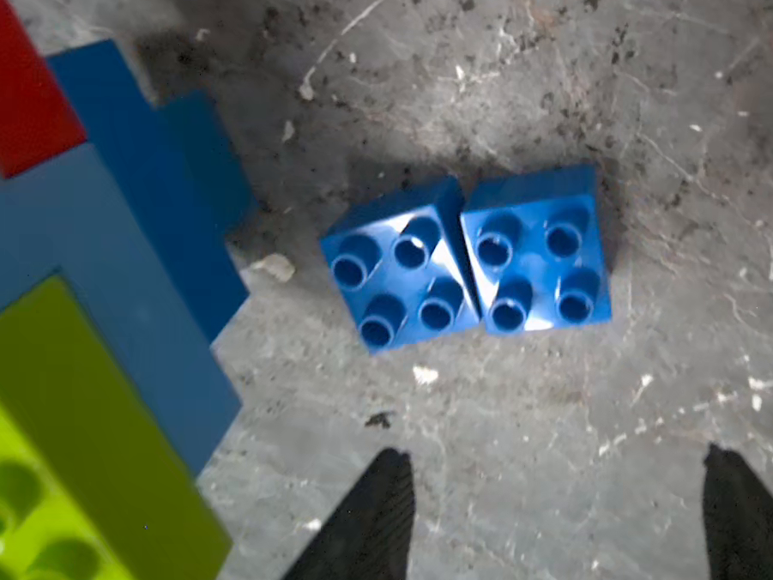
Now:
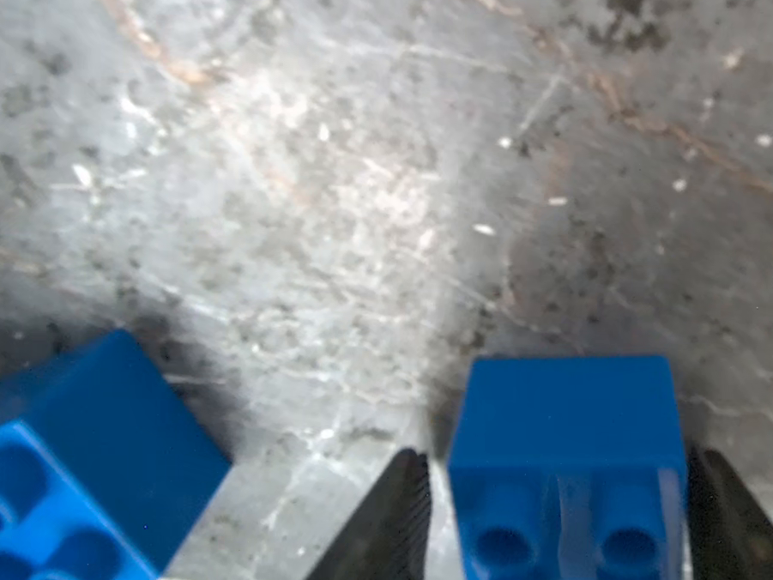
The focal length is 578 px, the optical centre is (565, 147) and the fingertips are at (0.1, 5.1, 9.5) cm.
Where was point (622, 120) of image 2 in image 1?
out of view
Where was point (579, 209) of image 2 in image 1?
[754, 120]
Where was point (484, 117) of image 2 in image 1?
[709, 58]
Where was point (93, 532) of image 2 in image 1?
[451, 281]
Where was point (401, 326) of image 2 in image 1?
[630, 187]
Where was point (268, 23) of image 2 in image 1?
out of view
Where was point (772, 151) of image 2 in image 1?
out of view
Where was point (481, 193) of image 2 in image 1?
[699, 105]
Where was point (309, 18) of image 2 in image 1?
out of view
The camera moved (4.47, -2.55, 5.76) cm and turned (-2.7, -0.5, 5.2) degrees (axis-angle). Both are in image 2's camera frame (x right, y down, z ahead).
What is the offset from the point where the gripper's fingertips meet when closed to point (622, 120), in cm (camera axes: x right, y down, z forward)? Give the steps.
Match in image 1: out of view, so can't triangulate
Estimated depth ≈ 7.8 cm
Right of the camera = (x − centre x) × depth ÷ focal length = (622 − 565) × 7.8 ÷ 578 = 0.8 cm
Down from the camera = (y − centre y) × depth ÷ focal length = (120 − 147) × 7.8 ÷ 578 = -0.4 cm
Offset = (right, down, depth) − fingertips = (0.8, -0.4, 7.8) − (0.1, 5.1, 9.5) = (0.7, -5.5, -1.7) cm
Between the fingers? no
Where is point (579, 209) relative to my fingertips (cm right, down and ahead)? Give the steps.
Match in image 1: (754, 120)
Lens distortion: small
Corrected for the turn = (754, 120) rotated by (2.7, 0.5, -5.2) degrees = (756, 75)
Parallax in x = 756 − 579 = 177 px
Pixels from centre = 756 − 565 = 191 px
Depth = (focal length × move right − pixels from centre × move ahead) ÷ parallax = (578 × 4.47 − 191 × 5.76) ÷ 177 = (2583.66 − 1100.16) ÷ 177 = 1483.5 ÷ 177 = 8.4 cm
Right of the camera = (x − centre x) × depth ÷ focal length = (579 − 565) × 8.4 ÷ 578 = 0.2 cm
Down from the camera = (y − centre y) × depth ÷ focal length = (209 − 147) × 8.4 ÷ 578 = 0.9 cm
Offset = (right, down, depth) − fingertips = (0.2, 0.9, 8.4) − (0.1, 5.1, 9.5) = (0.1, -4.2, -1.1) cm
Between the fingers? no
